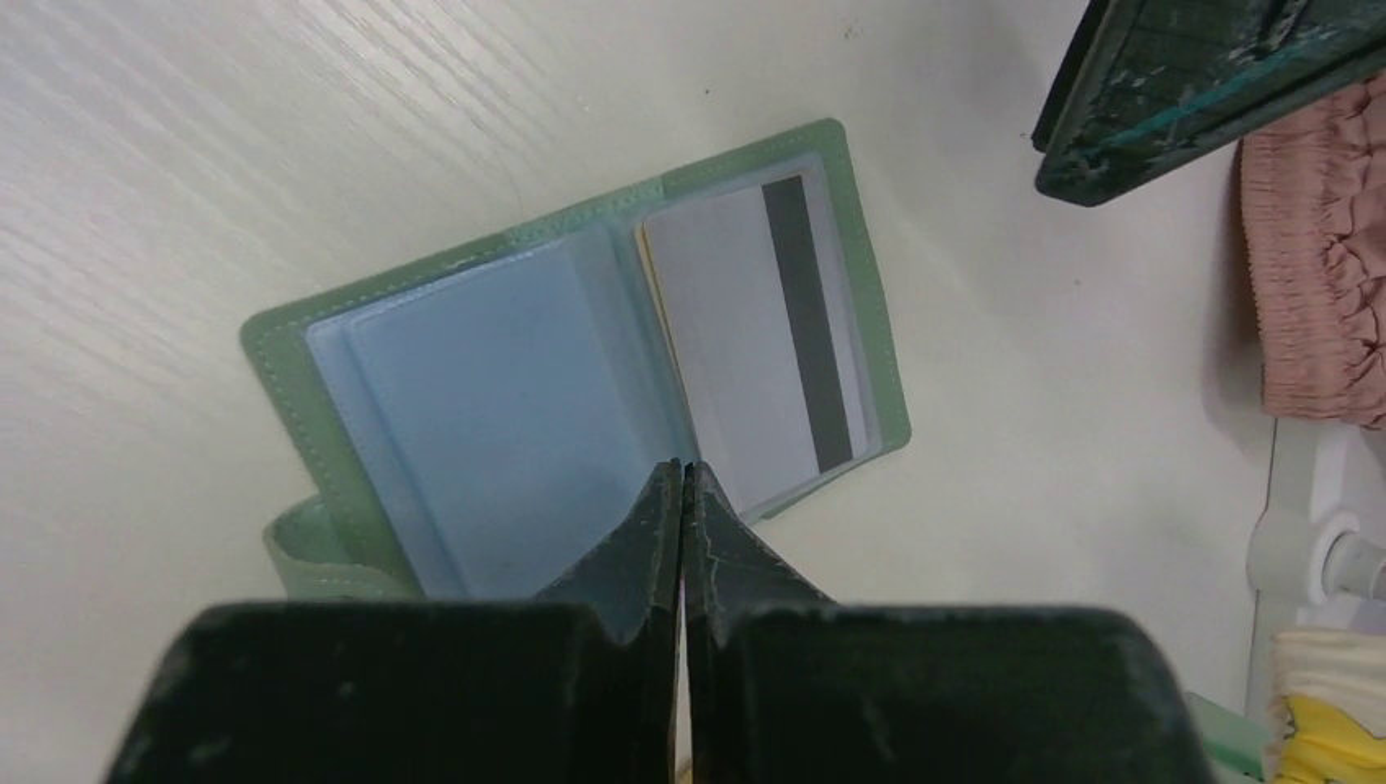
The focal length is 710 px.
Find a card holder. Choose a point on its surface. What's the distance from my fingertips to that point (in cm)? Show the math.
Where the fingertips would meet: at (681, 474), depth ≈ 15.0 cm
Card holder: at (648, 330), depth ≈ 18.0 cm
Ahead = object depth − fingertip depth = 18.0 − 15.0 = 3.0 cm
Right of the fingertips ≈ -0.9 cm
Down from the fingertips ≈ -3.3 cm
Total distance = √(ahead² + right² + down²) = √(3.0² + (-0.9)² + (-3.3)²) = 4.5 cm
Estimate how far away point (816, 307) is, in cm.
20.3
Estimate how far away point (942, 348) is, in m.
0.242
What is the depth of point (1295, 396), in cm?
30.2
